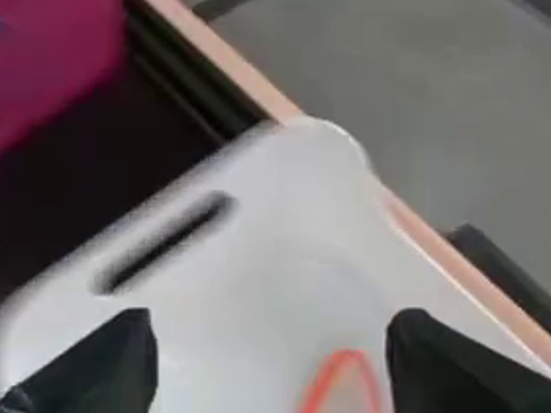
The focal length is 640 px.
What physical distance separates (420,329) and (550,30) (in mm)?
1592

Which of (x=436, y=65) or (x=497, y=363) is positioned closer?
(x=497, y=363)

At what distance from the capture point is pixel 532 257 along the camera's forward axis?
3.977 ft

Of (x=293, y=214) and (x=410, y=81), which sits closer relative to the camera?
(x=293, y=214)

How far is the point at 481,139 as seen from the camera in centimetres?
135.5

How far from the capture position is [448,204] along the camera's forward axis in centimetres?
127.3

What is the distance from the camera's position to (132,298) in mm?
217

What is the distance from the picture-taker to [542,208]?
1268 mm

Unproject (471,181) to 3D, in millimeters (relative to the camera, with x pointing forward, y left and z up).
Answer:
(1303, -384, 49)

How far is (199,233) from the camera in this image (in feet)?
0.74

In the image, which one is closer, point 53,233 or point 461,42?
point 53,233

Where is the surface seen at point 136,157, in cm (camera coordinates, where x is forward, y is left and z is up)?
(30.9, 6.9, 2.4)

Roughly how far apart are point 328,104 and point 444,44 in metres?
0.32

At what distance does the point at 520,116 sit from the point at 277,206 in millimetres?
1277

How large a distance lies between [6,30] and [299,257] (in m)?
0.16

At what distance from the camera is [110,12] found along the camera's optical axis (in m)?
0.31

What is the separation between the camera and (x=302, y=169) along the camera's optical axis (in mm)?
216

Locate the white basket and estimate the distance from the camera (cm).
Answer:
(187, 304), 24.1 cm
